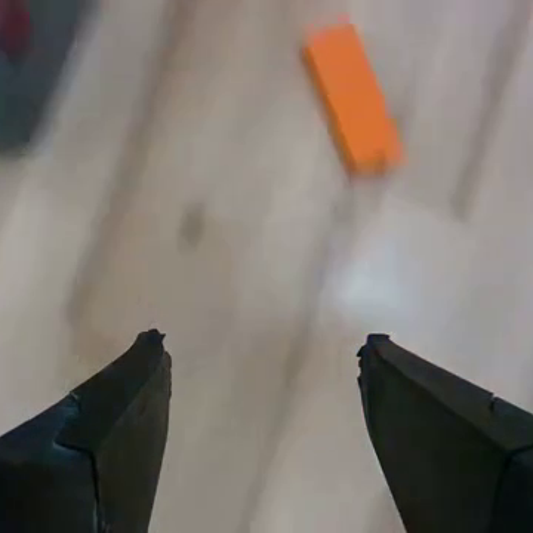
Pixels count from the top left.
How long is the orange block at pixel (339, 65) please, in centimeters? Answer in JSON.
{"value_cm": 7.3}
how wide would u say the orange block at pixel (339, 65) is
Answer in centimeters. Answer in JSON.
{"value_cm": 2.6}
